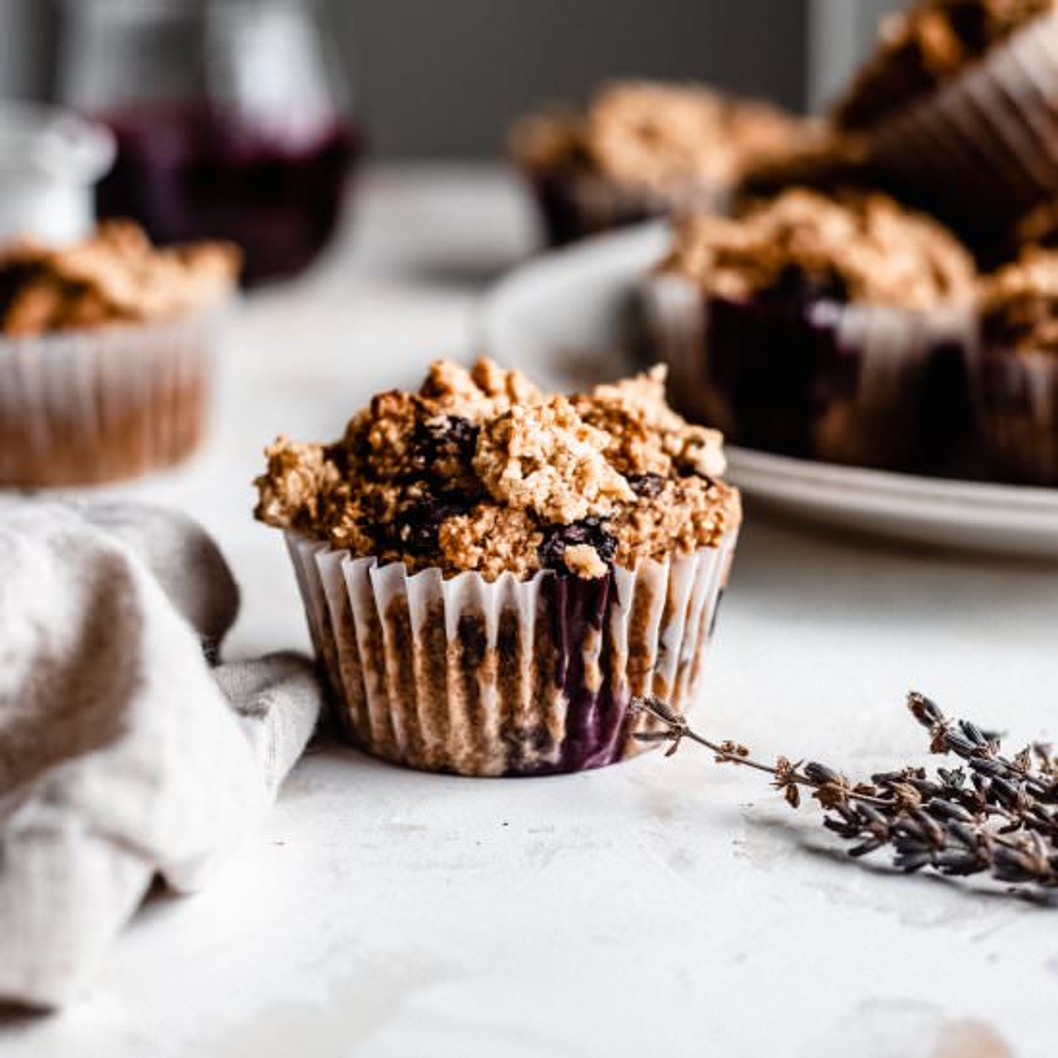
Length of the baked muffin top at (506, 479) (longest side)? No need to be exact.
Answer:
7cm
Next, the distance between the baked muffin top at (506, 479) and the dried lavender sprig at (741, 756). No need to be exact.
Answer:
6cm
